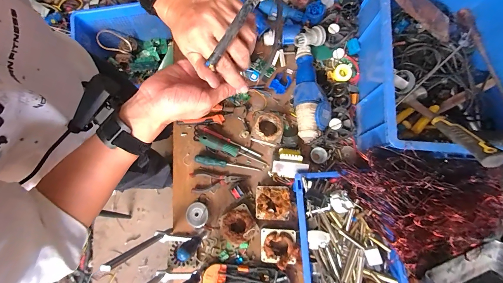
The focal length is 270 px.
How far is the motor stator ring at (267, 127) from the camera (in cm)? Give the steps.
Edge pixels: (270, 112), (270, 146)
Physical span across the line of sight ≈ 9.3 cm
Span in pixels = 146 - 112 = 34 px
Depth = focal length × physical span / span in pixels = 270 × 9.3 / 34 = 73.9 cm
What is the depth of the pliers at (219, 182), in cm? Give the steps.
Edge pixels: (197, 182), (249, 178)
Physical span across the line of sight ≈ 13.9 cm
Span in pixels = √((249 - 197)² + (182 - 178)²) = 52 px
Depth = focal length × physical span / span in pixels = 270 × 13.9 / 52 = 72.2 cm
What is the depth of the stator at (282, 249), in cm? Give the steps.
Edge pixels: (282, 229), (282, 270)
Physical span across the line of sight ≈ 9.9 cm
Span in pixels = 270 - 229 = 41 px
Depth = focal length × physical span / span in pixels = 270 × 9.9 / 41 = 65.2 cm
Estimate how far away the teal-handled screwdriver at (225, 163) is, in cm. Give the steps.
Edge pixels: (194, 158), (261, 171)
Physical span across the line of sight ≈ 18.3 cm
Span in pixels = √((261 - 194)² + (171 - 158)²) = 68 px
Depth = focal length × physical span / span in pixels = 270 × 18.3 / 68 = 72.7 cm
